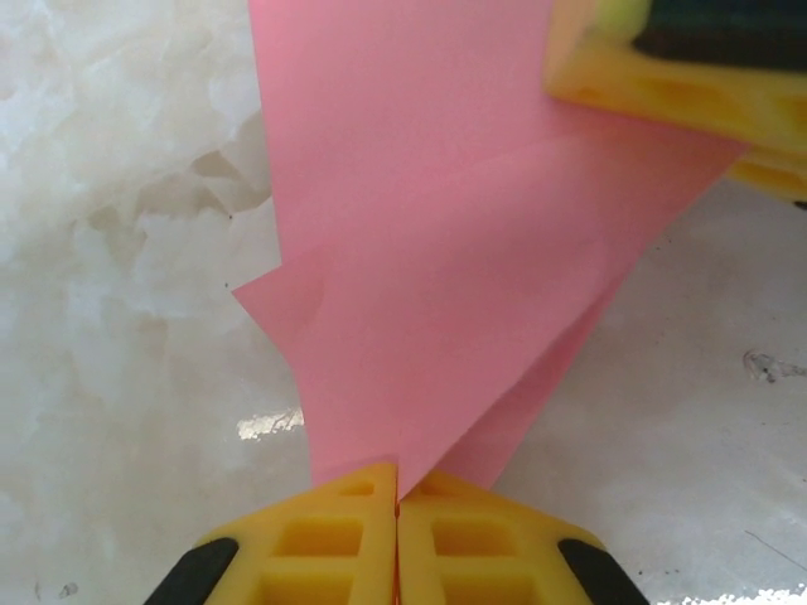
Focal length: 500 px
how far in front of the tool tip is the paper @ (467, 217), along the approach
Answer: The approach-axis offset between the TCP and the paper @ (467, 217) is 3.7 centimetres.
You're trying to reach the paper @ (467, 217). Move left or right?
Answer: From the hand's current position, the paper @ (467, 217) is to the right.
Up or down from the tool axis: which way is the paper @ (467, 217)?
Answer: To aim directly at the paper @ (467, 217), the end effector must shift, in its own frame, up.
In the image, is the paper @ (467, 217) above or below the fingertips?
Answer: The paper @ (467, 217) appears above the fingertips in the image.
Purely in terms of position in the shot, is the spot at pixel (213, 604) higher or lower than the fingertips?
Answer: The spot at pixel (213, 604) is lower in the shot.
